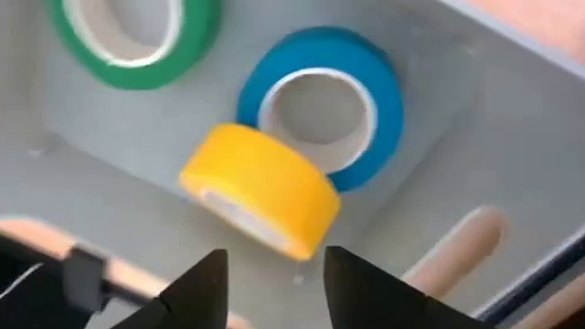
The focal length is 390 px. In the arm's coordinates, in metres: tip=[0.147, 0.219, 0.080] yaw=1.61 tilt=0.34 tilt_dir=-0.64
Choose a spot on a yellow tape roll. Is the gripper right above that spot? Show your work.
Yellow tape roll: at (260, 188)
Going straight down, the gripper lands at: (290, 186)
Offset right in the picture ≈ -0.010 m
Offset up in the picture ≈ 0.000 m
Picture right, in the arm's axes = (cos(yaw), sin(yaw)) = (cos(1.61), sin(1.61)) = (-0.039, 0.999)
Picture up, in the arm's axes = (-sin(yaw), cos(yaw)) = (-0.999, -0.039)
Move = offset right * picture right + offset up * picture up = -0.010 * (-0.039, 0.999) + 0.000 * (-0.999, -0.039) = (0.000, -0.010) m
Goal = tip + move = (0.147, 0.219) + (0.000, -0.010) = (0.147, 0.209) m
Distance to move = sqrt(0.000^2 + (-0.010)^2) = 0.010 m
Lined up (within 0.02 m)? 0.010 < 0.02, so yes
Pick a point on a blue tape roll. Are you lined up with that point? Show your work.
Blue tape roll: at (324, 98)
Going straight down, the gripper lands at: (290, 186)
Offset right in the picture ≈ 0.009 m
Offset up in the picture ≈ 0.015 m
Picture right, in the arm's axes = (cos(yaw), sin(yaw)) = (cos(1.61), sin(1.61)) = (-0.039, 0.999)
Picture up, in the arm's axes = (-sin(yaw), cos(yaw)) = (-0.999, -0.039)
Move = offset right * picture right + offset up * picture up = 0.009 * (-0.039, 0.999) + 0.015 * (-0.999, -0.039) = (-0.015, 0.008) m
Goal = tip + move = (0.147, 0.219) + (-0.015, 0.008) = (0.132, 0.227) m
Distance to move = sqrt((-0.015)^2 + 0.008^2) = 0.017 m
Lined up (within 0.02 m)? 0.017 < 0.02, so yes
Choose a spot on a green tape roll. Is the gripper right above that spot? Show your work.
Green tape roll: at (135, 23)
Going straight down, the gripper lands at: (290, 186)
Offset right in the picture ≈ -0.077 m
Offset up in the picture ≈ 0.041 m
Picture right, in the arm's axes = (cos(yaw), sin(yaw)) = (cos(1.61), sin(1.61)) = (-0.039, 0.999)
Picture up, in the arm's axes = (-sin(yaw), cos(yaw)) = (-0.999, -0.039)
Move = offset right * picture right + offset up * picture up = -0.077 * (-0.039, 0.999) + 0.041 * (-0.999, -0.039) = (-0.038, -0.079) m
Goal = tip + move = (0.147, 0.219) + (-0.038, -0.079) = (0.109, 0.140) m
Distance to move = sqrt((-0.038)^2 + (-0.079)^2) = 0.088 m
Lined up (within 0.02 m)? 0.088 >= 0.02, so no
